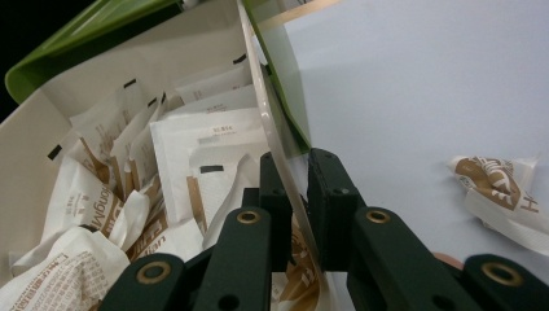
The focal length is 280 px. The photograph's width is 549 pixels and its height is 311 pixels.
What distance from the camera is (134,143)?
0.510 ft

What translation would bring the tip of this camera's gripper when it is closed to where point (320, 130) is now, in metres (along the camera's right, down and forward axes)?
(0.027, -0.026, 0.108)

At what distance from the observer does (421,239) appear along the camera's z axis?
14.4 cm

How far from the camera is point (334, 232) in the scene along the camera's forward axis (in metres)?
0.076

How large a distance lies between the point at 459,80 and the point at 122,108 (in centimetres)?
22.6

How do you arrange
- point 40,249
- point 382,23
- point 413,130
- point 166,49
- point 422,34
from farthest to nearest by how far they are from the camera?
point 382,23, point 422,34, point 413,130, point 166,49, point 40,249

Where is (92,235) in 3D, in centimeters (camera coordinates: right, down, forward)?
(-8.7, 3.8, 13.4)

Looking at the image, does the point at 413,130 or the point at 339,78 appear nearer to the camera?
the point at 413,130

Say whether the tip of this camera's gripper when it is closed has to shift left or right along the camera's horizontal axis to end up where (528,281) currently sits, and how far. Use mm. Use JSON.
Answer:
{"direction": "right", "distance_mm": 39}

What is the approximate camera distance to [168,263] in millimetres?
57

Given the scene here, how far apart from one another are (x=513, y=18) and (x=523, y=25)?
0.50 inches

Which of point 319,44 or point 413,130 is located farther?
point 319,44

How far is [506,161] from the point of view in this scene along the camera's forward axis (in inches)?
5.13

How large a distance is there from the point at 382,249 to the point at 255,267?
0.088ft

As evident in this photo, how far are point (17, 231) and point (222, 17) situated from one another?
14.6cm

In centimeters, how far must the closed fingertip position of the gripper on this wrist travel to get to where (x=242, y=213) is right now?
4.6

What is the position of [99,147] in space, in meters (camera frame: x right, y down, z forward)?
(-0.096, -0.005, 0.154)

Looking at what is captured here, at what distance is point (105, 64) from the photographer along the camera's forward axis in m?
0.162

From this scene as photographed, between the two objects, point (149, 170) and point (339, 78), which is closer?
point (149, 170)

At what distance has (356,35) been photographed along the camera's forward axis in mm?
289

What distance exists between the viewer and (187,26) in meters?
0.158

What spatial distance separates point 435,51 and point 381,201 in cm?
14.9

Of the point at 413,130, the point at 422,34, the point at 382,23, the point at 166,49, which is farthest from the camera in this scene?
the point at 382,23

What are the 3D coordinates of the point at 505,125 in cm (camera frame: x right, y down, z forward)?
(13.9, -1.8, 16.7)

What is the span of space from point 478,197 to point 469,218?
0.90 inches

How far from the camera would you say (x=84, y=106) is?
17.0 cm

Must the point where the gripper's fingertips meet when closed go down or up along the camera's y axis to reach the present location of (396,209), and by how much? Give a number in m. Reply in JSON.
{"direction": "down", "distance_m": 0.024}
